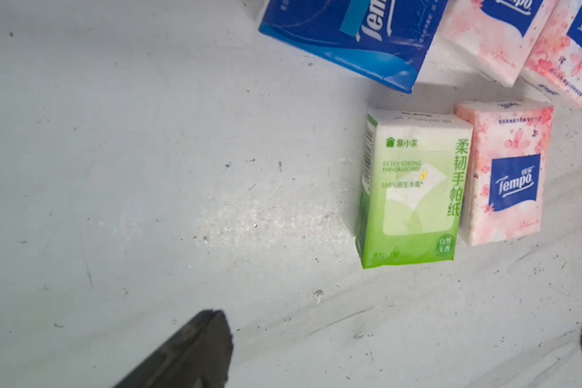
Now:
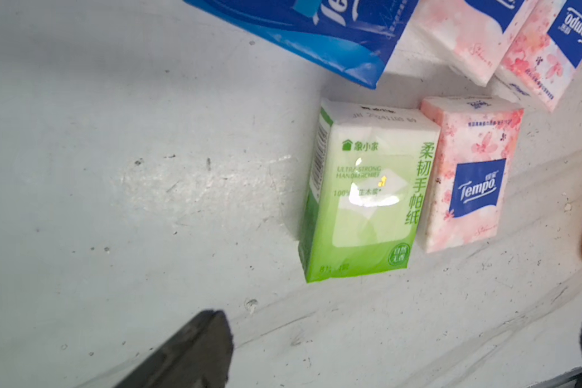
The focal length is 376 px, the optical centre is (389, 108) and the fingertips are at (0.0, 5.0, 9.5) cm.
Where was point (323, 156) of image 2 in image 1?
[371, 154]
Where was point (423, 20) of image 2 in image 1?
[448, 32]
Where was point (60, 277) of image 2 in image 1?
[172, 261]
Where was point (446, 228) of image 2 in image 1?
[488, 222]
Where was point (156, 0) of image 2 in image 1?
[240, 36]
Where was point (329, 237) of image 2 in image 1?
[380, 226]
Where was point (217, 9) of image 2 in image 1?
[284, 36]
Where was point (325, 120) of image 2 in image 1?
[371, 123]
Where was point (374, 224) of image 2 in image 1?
[419, 214]
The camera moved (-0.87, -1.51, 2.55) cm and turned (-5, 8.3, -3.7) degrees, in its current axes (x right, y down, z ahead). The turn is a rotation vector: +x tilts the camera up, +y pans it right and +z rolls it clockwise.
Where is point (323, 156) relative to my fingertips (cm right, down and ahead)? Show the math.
Match in image 1: (371, 154)
Lens distortion: small
Corrected for the turn = (371, 154) rotated by (5, -8.3, 3.7) degrees = (314, 118)
Shift in y = 118 − 156 = -38 px
Pixels from centre = 118 − 108 = 10 px
Depth = (focal length × move down − pixels from centre × move ahead) ÷ shift = (376 × (-1.51) − 10 × 2.55) ÷ (-38) = (-567.76 − 25.5) ÷ (-38) = -593.26 ÷ (-38) = 15.6 cm
Right of the camera = (x − centre x) × depth ÷ focal length = (323 − 389) × 15.6 ÷ 376 = -2.7 cm
Down from the camera = (y − centre y) × depth ÷ focal length = (156 − 108) × 15.6 ÷ 376 = 2.0 cm
From the fingertips = (right, down, depth) − fingertips = (-2.7, 2.0, 15.6) − (0.0, 5.0, 9.5) = (-2.7, -3.0, 6.1) cm
If I closed now, would that point be between the fingertips? no
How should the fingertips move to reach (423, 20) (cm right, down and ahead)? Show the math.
Match in image 1: (448, 32)
Lens distortion: small
Corrected for the turn = (448, 32) rotated by (5, -8.3, 3.7) degrees = (400, 1)
Shift in x = 400 − 423 = -23 px
Pixels from centre = 400 − 389 = 11 px
Depth = (focal length × move right − pixels from centre × move ahead) ÷ shift = (376 × (-0.87) − 11 × 2.55) ÷ (-23) = (-327.12 − 28.05) ÷ (-23) = -355.17 ÷ (-23) = 15.4 cm
Right of the camera ≈ 1.4 cm
Down from the camera ≈ -3.4 cm
From the fingertips = (right, down, depth) − fingertips = (1.4, -3.4, 15.4) − (0.0, 5.0, 9.5) = (1.4, -8.4, 5.9) cm
If I closed now, would that point be between the fingertips? no
